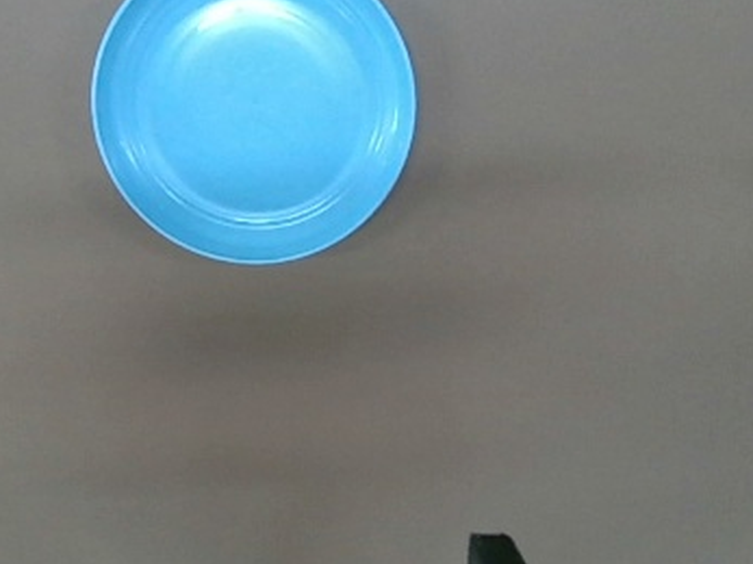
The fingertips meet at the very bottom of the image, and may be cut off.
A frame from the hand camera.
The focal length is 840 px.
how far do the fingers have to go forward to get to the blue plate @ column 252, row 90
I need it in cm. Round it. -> 37 centimetres
